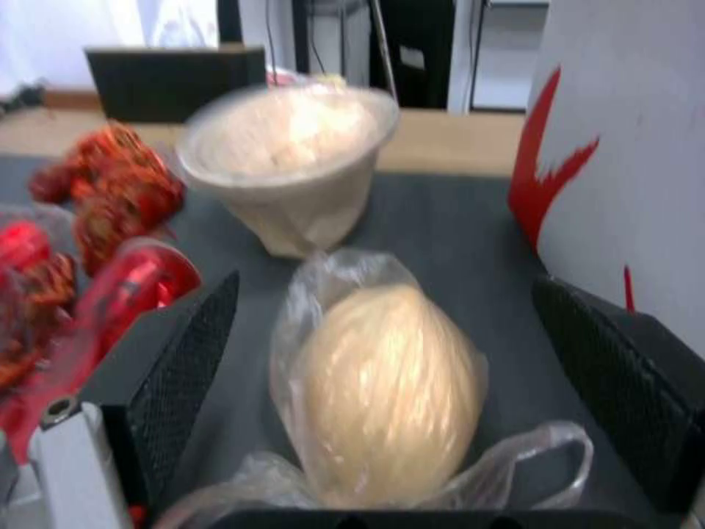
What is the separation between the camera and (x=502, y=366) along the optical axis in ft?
0.67

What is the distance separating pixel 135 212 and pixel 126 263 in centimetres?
13.8

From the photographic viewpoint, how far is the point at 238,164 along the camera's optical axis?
31.4 centimetres

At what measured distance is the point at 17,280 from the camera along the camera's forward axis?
230mm

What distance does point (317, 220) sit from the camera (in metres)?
0.26

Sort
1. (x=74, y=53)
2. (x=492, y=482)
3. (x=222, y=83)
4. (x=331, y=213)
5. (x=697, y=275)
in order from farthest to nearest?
(x=74, y=53), (x=222, y=83), (x=331, y=213), (x=492, y=482), (x=697, y=275)

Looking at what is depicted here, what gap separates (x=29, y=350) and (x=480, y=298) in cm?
27.8

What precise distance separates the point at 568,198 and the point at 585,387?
0.14m

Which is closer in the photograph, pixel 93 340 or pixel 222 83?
pixel 93 340

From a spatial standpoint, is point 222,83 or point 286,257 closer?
point 286,257

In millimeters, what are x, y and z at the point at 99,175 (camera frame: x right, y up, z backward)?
(-249, 64, -348)

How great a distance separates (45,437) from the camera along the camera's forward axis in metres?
0.06

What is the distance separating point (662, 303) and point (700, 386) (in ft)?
0.27

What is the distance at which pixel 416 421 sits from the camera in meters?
0.14

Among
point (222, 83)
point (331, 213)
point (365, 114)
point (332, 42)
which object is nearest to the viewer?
point (331, 213)

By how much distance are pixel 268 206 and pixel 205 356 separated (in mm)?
143

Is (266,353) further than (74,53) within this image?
No

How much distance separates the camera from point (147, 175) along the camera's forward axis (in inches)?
13.29

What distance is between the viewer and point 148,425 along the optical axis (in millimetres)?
75

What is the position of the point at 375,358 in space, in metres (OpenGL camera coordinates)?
(0.009, -0.029, -0.143)

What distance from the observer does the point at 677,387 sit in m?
0.07

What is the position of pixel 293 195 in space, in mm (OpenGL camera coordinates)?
(-37, 32, -222)

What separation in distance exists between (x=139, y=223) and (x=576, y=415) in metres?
0.33
